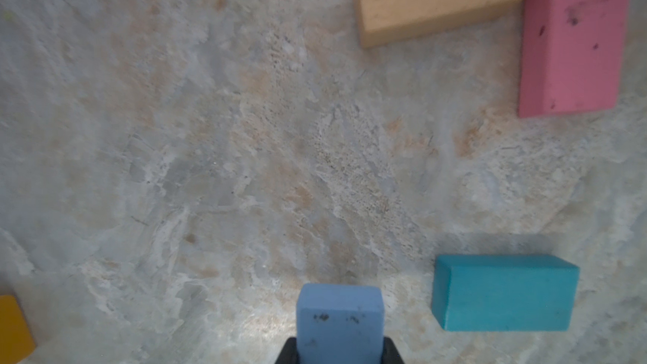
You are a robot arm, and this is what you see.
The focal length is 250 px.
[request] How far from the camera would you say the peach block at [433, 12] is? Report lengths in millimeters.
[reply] Depth: 92 mm.
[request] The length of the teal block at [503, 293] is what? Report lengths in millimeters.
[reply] close to 63 mm
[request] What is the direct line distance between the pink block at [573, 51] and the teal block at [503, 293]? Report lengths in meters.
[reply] It's about 0.095 m.
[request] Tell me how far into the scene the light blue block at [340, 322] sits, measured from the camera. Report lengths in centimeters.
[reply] Approximately 7.9 cm.
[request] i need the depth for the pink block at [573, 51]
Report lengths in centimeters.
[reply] 9.6 cm.
